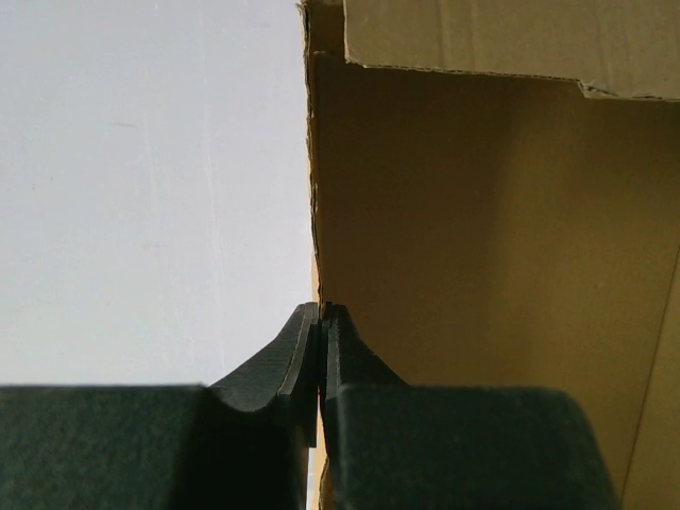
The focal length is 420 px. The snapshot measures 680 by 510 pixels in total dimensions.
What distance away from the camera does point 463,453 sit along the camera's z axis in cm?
3.1

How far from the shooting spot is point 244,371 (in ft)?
0.280

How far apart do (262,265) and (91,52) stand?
0.300 metres

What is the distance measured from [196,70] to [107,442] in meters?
0.486

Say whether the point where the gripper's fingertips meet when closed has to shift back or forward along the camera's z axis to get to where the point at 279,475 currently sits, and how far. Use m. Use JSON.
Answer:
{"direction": "back", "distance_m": 0.088}

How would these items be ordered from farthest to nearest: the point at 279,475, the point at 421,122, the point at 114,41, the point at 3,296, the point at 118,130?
1. the point at 3,296
2. the point at 118,130
3. the point at 114,41
4. the point at 421,122
5. the point at 279,475

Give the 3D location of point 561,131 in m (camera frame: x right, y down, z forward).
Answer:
(0.093, -0.055, 0.175)

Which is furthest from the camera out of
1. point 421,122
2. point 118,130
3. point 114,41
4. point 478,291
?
point 118,130

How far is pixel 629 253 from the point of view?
197mm

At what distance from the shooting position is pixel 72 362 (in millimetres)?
557

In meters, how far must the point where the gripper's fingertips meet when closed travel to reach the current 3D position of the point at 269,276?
0.438

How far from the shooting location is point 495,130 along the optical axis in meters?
0.171

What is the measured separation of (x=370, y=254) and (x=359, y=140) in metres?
0.047

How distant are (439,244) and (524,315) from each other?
0.060 metres

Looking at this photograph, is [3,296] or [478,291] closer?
[478,291]

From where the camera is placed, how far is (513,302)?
199 mm

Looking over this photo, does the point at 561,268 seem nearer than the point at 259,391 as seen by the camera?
No

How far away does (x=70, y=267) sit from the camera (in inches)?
19.66

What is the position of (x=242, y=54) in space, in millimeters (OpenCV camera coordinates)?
(-109, -222, 448)

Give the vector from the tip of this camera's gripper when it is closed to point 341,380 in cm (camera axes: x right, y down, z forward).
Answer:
(0.6, 0.4, -7.0)

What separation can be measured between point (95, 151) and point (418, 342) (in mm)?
431

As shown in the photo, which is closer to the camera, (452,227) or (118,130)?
(452,227)

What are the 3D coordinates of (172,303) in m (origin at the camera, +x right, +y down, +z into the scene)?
(-0.229, 0.058, 0.556)

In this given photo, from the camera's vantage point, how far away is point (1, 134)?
0.424 metres

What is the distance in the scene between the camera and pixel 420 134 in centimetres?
16.6

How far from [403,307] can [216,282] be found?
16.54 inches

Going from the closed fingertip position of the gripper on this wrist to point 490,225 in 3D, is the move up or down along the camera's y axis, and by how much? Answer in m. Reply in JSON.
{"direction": "up", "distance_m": 0.034}
